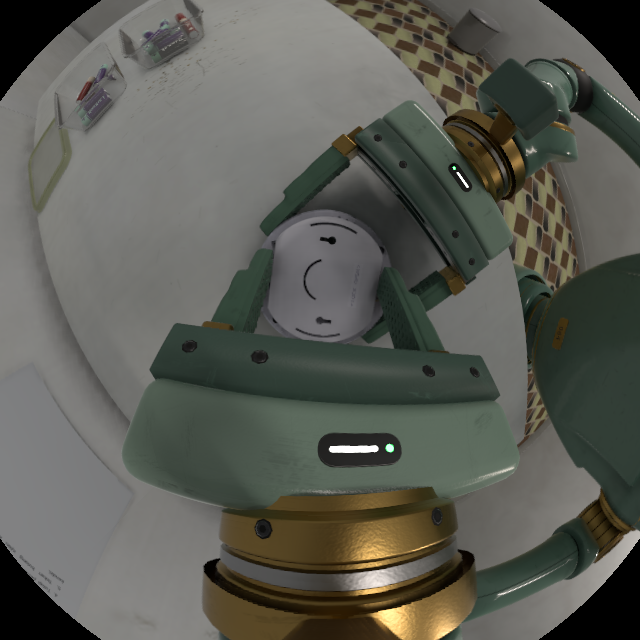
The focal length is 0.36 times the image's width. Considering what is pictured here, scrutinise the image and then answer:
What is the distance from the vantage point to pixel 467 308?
21.6 cm

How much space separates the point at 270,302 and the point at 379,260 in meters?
0.078

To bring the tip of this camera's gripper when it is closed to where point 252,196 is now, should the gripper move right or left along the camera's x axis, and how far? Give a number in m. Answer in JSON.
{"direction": "left", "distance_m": 0.063}

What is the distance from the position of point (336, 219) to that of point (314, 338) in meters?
0.082

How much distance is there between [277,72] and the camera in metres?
0.139

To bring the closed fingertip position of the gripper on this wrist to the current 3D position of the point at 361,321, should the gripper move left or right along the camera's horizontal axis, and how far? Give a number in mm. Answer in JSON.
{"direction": "right", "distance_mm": 24}

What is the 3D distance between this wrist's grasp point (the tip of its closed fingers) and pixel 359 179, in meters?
0.100

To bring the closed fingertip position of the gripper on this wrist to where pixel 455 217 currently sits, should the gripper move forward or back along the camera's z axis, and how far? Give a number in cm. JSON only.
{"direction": "back", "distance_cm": 3.8}

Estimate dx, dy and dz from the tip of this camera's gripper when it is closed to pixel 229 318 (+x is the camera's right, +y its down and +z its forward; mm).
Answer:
(-40, 32, -63)

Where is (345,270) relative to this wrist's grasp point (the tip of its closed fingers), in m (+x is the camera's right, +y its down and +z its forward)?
(0.012, 0.000, 0.001)

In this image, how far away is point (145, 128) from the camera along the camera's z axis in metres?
0.140

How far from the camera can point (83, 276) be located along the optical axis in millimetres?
172

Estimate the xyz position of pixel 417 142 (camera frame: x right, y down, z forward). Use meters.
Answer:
(0.054, -0.098, 0.095)

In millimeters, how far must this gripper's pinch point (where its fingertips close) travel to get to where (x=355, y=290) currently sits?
23

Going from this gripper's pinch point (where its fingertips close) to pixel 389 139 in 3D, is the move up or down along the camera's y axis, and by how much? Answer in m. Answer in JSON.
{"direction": "up", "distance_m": 0.067}

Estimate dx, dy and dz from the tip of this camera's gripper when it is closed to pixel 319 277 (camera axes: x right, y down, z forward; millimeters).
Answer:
(-5, 5, 1)

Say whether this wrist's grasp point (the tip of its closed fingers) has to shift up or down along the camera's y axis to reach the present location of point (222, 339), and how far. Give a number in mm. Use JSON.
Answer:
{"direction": "down", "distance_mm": 38}

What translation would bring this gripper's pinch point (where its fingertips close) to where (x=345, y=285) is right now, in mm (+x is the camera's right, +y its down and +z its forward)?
(12, 9, 4)

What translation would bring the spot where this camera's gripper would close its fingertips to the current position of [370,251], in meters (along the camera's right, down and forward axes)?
(0.029, -0.013, -0.001)

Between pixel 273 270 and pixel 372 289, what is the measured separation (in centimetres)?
6.7
